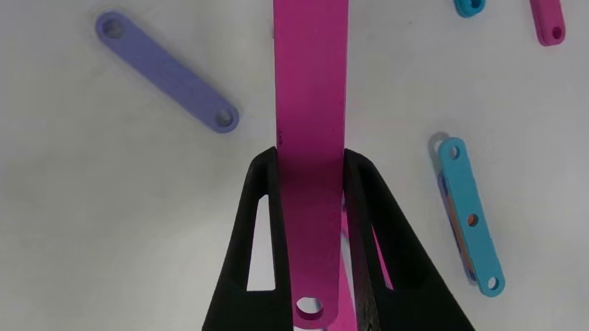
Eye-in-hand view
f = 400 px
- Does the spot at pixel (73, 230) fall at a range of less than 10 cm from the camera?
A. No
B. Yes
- A
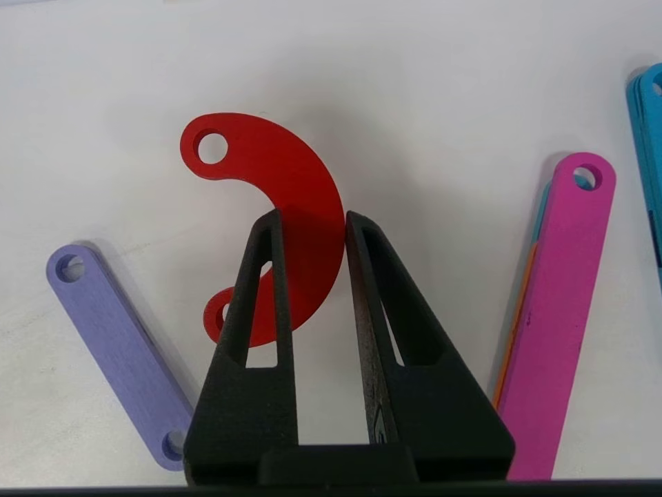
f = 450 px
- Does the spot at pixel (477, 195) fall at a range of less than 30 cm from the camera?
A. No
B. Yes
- B
